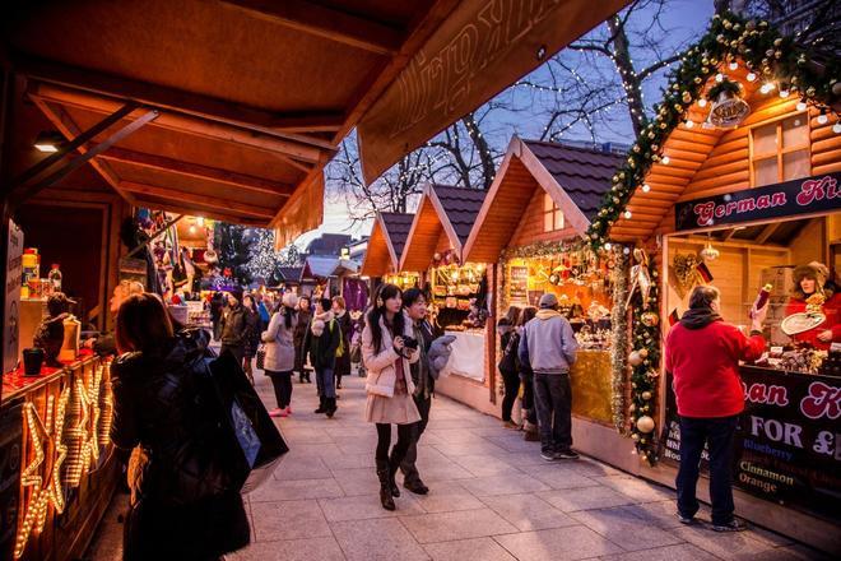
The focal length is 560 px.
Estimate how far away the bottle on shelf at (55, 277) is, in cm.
605.9
